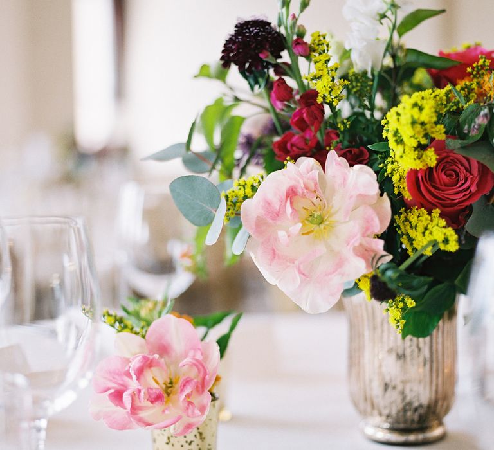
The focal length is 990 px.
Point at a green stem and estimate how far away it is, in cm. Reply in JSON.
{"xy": [382, 60], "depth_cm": 87.8}
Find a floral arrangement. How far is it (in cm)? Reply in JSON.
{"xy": [159, 368], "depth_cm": 78.4}
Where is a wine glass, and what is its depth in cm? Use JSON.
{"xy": [150, 244], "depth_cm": 120.5}
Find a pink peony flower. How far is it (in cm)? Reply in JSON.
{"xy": [316, 227], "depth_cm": 73.3}
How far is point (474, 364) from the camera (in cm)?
100.5
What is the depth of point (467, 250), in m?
0.865
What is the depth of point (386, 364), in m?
0.926
